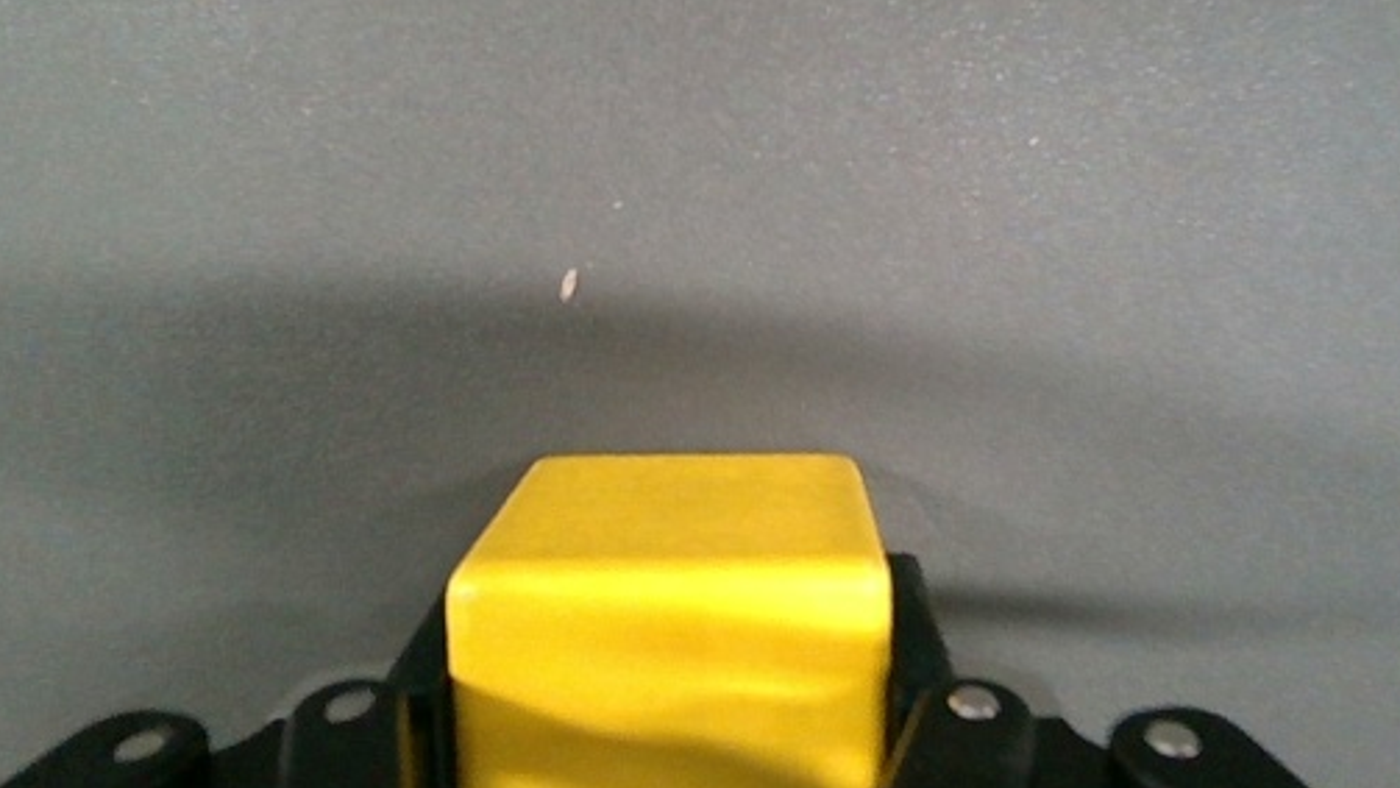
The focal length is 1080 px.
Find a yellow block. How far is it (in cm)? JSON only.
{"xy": [669, 622], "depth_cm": 12.1}
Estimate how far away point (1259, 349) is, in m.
0.168
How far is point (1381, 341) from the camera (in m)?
0.168
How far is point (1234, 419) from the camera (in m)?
0.169
